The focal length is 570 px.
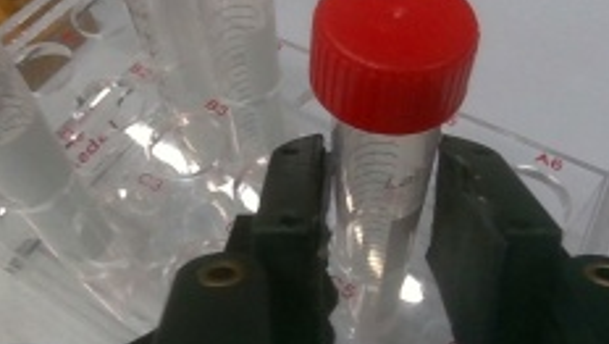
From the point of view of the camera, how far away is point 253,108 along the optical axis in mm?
138

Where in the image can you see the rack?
[570, 177]

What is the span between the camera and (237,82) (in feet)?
0.44

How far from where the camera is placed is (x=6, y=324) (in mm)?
184

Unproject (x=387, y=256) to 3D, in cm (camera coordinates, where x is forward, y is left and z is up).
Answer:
(10.0, -1.5, -1.5)

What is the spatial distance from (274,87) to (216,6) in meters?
0.03

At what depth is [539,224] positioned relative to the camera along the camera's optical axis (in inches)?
2.87

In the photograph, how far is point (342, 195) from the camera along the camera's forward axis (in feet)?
0.30

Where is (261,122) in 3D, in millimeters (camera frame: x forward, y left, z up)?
(138, 10, 12)

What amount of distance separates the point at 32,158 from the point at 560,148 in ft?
0.58

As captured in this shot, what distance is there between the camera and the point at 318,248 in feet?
0.25

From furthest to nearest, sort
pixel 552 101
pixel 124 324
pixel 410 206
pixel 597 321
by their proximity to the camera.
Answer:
pixel 552 101
pixel 124 324
pixel 410 206
pixel 597 321

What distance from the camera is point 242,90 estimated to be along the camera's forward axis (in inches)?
5.37

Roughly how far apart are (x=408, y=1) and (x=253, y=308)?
0.129 ft

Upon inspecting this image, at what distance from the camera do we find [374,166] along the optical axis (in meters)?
0.08

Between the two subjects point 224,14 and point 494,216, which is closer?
point 494,216

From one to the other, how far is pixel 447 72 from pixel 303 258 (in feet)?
0.10

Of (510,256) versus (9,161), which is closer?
(510,256)
